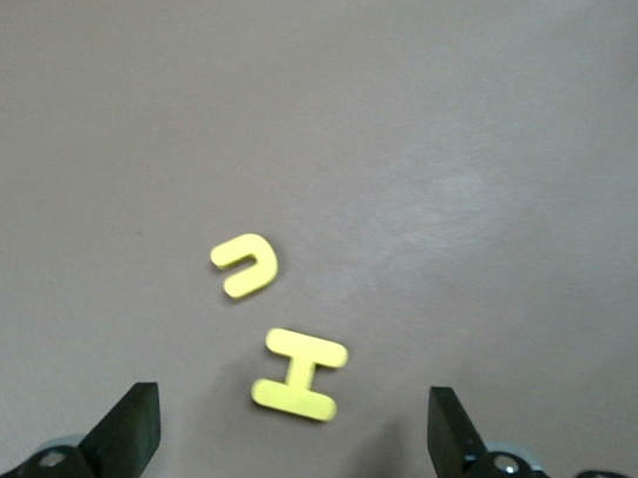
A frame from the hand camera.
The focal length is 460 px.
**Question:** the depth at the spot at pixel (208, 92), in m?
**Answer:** approximately 0.223 meters

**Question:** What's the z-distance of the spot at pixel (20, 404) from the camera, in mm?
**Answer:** approximately 176 millimeters

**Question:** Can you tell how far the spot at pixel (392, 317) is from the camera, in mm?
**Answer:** approximately 192 millimeters

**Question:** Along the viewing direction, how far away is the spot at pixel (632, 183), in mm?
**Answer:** approximately 217 millimeters

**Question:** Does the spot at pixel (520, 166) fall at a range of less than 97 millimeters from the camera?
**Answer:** no

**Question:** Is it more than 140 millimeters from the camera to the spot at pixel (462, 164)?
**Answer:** yes

